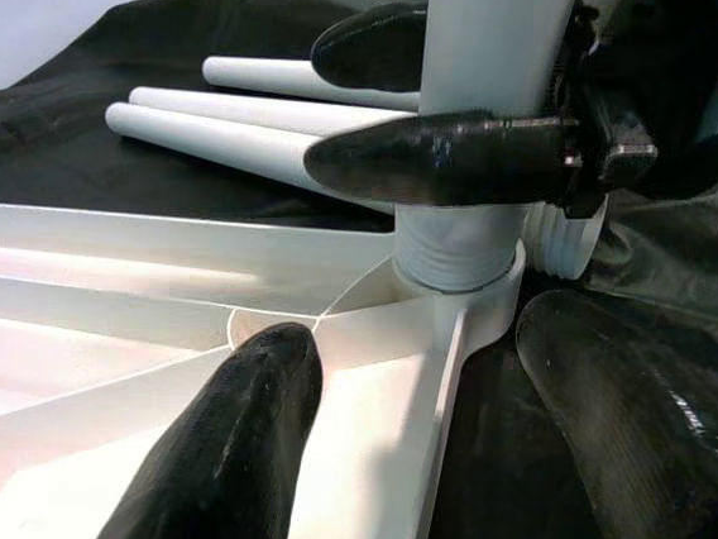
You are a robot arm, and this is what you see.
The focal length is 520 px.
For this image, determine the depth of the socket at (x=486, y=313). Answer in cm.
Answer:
19.5
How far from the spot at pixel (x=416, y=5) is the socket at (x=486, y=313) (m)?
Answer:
0.113
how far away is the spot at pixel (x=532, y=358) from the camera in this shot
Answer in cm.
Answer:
10.0
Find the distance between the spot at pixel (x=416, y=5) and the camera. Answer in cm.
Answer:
17.3
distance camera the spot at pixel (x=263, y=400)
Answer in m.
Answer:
0.073
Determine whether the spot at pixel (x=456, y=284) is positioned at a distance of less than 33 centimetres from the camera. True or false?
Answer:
true
